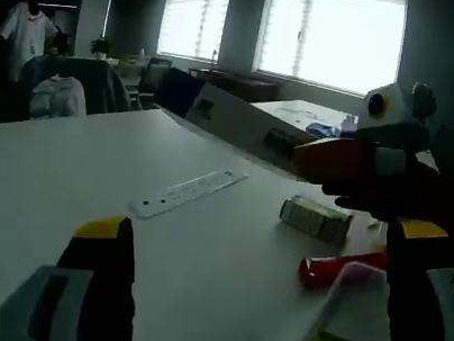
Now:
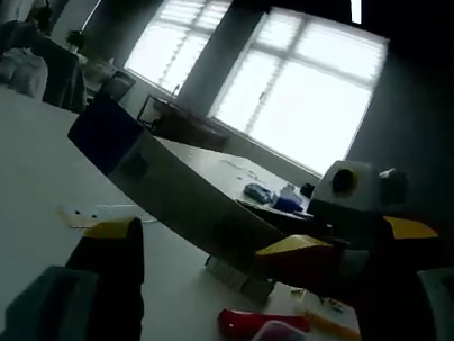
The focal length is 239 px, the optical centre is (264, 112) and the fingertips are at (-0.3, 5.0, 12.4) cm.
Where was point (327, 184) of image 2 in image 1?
[366, 109]
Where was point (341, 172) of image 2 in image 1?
[373, 98]
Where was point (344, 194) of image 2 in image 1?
[379, 115]
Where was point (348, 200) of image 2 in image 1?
[382, 119]
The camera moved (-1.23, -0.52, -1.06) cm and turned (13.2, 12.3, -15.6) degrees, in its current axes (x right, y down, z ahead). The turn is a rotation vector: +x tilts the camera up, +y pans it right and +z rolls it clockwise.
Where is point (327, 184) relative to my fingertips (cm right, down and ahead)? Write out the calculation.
Same point in image 1: (366, 109)
Lens distortion: too large to triangulate
Depth ≈ 21.8 cm
Right of the camera ≈ 6.1 cm
Down from the camera ≈ 6.9 cm
Offset = (right, down, depth) − fingertips = (6.1, 6.9, 21.8) − (-0.3, 5.0, 12.4) = (6.4, 1.9, 9.4) cm
Between the fingers? no
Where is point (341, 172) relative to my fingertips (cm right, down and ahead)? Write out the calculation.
Same point in image 1: (373, 98)
Lens distortion: too large to triangulate
Depth ≈ 21.1 cm
Right of the camera ≈ 7.2 cm
Down from the camera ≈ 5.6 cm
Offset = (right, down, depth) − fingertips = (7.2, 5.6, 21.1) − (-0.3, 5.0, 12.4) = (7.5, 0.6, 8.7) cm
Between the fingers? no
